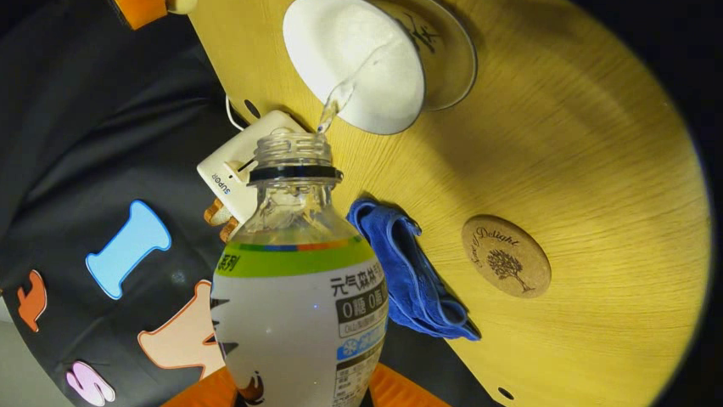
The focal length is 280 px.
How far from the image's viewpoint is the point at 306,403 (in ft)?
0.213

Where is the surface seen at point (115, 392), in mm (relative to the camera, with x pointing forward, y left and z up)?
(362, 733, -634)

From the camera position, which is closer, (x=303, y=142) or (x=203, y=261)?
(x=303, y=142)

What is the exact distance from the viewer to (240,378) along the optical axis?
6.6 centimetres

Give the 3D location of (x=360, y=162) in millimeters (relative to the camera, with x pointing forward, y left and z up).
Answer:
(336, 0, 58)

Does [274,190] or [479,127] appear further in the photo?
[479,127]

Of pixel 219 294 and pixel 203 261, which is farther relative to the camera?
pixel 203 261

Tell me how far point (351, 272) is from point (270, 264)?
24 mm

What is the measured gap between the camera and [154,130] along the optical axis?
534 mm

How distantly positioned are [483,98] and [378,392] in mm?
189

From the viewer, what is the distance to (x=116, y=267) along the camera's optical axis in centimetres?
47.6

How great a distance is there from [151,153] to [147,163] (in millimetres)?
33

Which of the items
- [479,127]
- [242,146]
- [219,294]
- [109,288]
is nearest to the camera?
[219,294]

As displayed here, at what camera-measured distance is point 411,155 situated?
0.835ft

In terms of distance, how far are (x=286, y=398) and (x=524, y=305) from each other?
27.6cm

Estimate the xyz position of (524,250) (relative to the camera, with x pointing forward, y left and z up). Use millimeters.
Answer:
(200, -140, -37)

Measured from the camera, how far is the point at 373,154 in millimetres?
300

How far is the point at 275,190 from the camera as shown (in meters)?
0.087

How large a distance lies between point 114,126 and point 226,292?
0.775 m

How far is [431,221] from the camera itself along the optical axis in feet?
0.975

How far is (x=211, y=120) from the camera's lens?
1.976ft

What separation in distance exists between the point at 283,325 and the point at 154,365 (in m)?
0.794

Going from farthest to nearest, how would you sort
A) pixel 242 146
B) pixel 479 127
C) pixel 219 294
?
1. pixel 242 146
2. pixel 479 127
3. pixel 219 294
